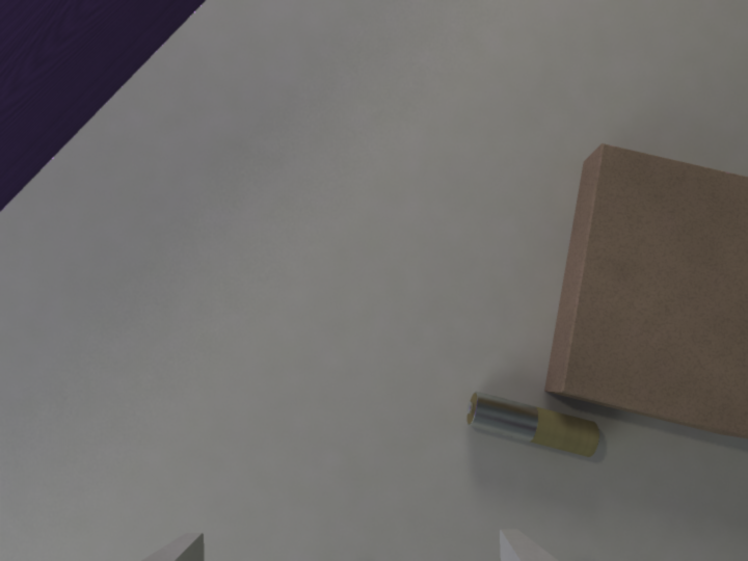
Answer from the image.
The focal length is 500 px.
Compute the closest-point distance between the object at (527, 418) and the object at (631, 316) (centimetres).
0.7 cm

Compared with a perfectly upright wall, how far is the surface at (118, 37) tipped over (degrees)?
0°

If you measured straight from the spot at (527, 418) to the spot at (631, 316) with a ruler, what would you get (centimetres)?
5.9 cm

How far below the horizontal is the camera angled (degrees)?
79°

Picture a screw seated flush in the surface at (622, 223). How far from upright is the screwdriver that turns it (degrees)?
0°

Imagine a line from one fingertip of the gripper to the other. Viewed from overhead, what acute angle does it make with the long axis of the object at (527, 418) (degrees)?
15°

